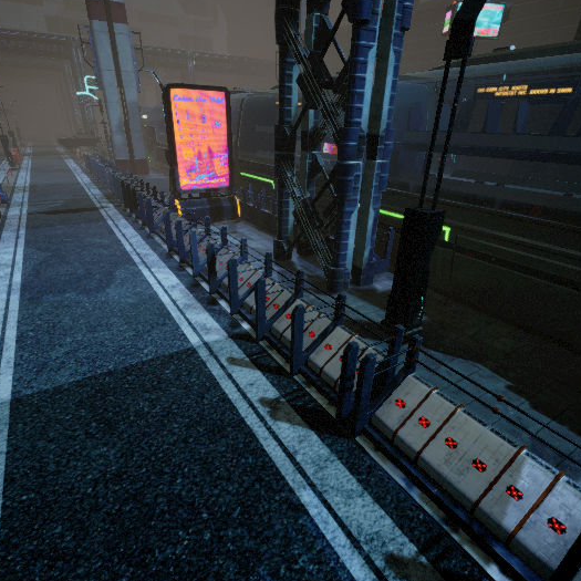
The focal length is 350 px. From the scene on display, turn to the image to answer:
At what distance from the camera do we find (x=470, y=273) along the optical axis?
846 centimetres

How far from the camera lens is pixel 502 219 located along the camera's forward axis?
7557 millimetres

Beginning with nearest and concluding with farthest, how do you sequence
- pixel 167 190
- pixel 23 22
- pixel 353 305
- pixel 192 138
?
pixel 353 305, pixel 167 190, pixel 192 138, pixel 23 22

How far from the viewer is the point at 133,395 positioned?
17.4ft

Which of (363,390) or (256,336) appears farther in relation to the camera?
(256,336)

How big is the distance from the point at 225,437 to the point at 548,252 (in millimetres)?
6850

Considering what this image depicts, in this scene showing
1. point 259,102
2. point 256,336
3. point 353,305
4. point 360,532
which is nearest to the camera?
point 360,532

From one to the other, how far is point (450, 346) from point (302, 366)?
3044 millimetres

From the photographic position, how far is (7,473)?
13.2 ft

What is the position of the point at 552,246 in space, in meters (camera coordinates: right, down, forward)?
(4.98, -0.82, 6.88)

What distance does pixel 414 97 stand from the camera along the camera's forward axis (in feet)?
35.0

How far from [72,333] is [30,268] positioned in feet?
14.6

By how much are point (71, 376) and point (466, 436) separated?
19.1 ft

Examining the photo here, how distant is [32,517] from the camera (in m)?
3.58

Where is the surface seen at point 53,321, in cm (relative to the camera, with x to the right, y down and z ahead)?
(-491, 66, 722)

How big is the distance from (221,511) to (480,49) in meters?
38.1

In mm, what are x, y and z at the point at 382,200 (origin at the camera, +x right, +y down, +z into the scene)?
(2589, -2513, 10202)

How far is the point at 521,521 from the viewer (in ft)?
10.9

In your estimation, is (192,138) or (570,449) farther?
(192,138)

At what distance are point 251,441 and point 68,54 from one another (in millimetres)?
54425

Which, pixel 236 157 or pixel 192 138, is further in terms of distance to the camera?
pixel 192 138

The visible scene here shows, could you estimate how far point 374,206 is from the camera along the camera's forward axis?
8342 mm

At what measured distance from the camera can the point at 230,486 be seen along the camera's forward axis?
398 centimetres
